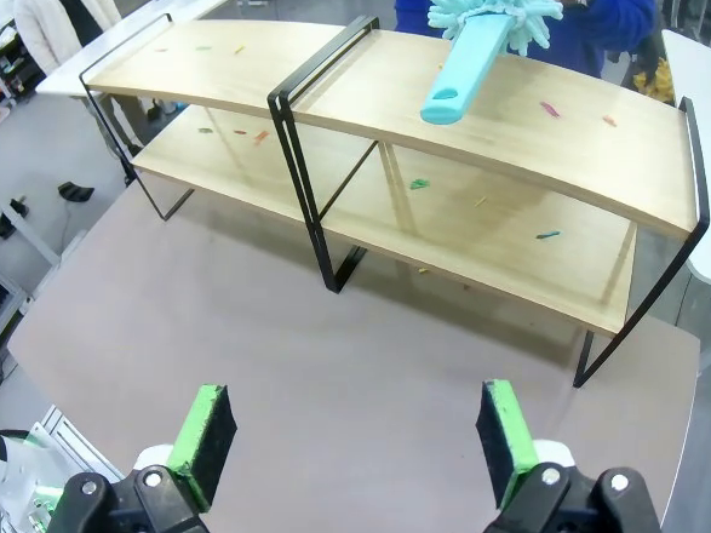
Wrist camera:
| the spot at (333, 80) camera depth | 43.3 cm |
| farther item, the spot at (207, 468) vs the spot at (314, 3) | The spot at (314, 3) |
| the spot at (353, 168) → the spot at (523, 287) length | 29.2 cm |
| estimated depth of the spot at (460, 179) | 57.9 cm |
